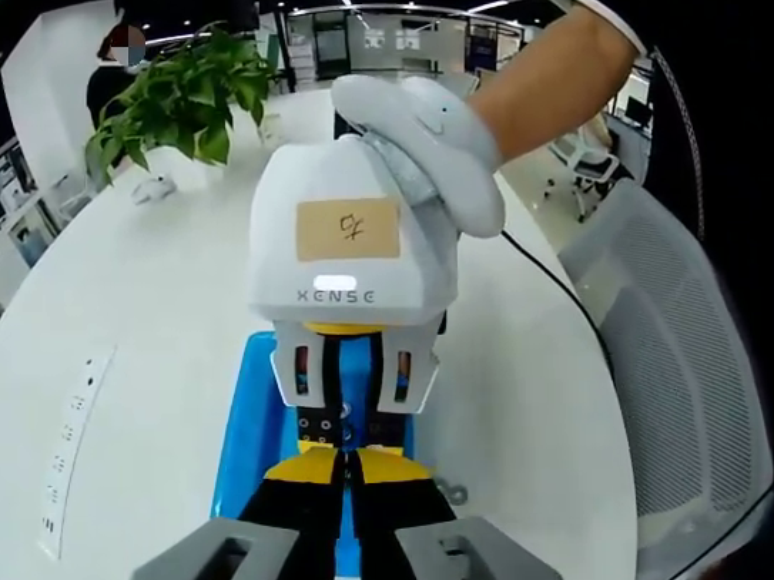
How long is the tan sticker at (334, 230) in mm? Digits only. 25
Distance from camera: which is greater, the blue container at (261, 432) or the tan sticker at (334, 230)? blue container
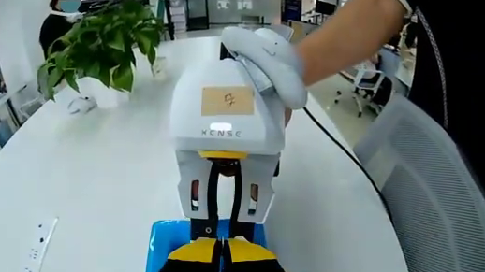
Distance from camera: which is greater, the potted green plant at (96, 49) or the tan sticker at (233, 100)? potted green plant
